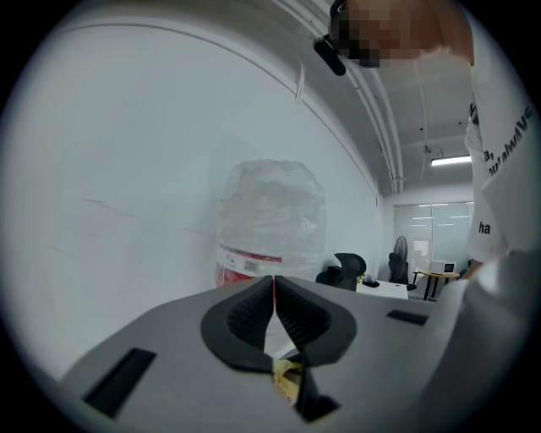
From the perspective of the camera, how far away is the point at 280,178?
21.0 centimetres

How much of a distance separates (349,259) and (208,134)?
3.086 feet

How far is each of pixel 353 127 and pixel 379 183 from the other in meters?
1.821

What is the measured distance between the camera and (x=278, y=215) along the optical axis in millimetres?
209

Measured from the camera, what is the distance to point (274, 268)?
0.668 feet

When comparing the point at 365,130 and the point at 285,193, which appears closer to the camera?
the point at 285,193

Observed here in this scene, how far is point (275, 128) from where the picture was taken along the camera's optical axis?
536 millimetres

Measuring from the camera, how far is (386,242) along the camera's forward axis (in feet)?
8.731

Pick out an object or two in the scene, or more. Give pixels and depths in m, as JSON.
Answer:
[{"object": "bottle", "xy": [271, 221], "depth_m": 0.208}]

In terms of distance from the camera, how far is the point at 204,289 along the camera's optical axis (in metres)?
0.323

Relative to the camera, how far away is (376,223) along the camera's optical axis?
6.611 ft

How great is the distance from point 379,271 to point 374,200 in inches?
86.21

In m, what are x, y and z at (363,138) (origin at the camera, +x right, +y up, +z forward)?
(1.547, 1.290, 1.683)

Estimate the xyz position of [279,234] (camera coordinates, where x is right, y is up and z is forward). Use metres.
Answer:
(0.013, -0.033, 0.208)

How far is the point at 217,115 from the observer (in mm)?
370

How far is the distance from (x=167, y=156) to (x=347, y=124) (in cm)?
196.2

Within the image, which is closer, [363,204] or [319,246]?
[319,246]

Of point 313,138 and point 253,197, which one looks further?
point 313,138
